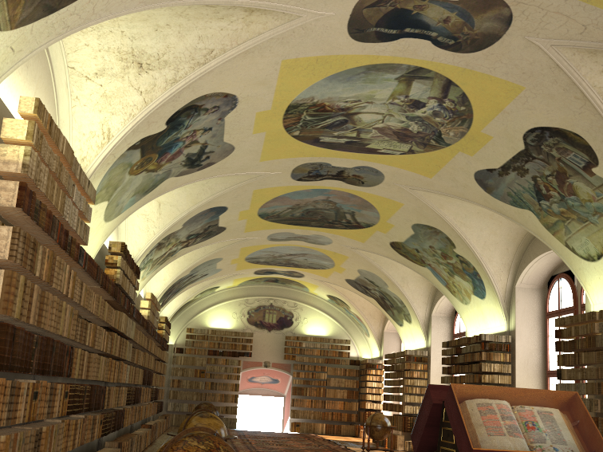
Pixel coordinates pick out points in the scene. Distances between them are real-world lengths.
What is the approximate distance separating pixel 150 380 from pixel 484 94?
1661cm

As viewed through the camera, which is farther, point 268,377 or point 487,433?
point 268,377

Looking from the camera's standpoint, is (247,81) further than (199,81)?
Yes

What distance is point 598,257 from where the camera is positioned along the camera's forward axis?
15.1 m

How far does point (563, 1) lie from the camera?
32.5 feet

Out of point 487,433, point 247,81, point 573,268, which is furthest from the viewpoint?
point 573,268

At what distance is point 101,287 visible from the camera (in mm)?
13166

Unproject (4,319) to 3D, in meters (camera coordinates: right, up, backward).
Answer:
(-3.31, -1.04, -7.82)

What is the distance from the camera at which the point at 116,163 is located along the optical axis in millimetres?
12344

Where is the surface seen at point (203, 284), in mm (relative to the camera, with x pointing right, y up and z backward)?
(-4690, -2836, -33840)

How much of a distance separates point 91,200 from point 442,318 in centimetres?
1943

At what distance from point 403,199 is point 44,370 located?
1242 centimetres

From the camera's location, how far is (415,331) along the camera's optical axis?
94.8 ft

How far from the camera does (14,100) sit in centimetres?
903

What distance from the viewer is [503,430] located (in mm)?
6099

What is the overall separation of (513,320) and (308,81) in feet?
35.7

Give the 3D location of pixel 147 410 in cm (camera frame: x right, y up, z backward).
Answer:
(-541, -646, -2460)

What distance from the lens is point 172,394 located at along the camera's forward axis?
3476cm

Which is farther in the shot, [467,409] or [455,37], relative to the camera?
[455,37]

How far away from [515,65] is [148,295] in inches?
586

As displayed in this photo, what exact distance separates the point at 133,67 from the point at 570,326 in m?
10.7

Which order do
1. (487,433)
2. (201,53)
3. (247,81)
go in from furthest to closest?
(247,81) → (201,53) → (487,433)

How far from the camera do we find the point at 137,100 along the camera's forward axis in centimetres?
1135
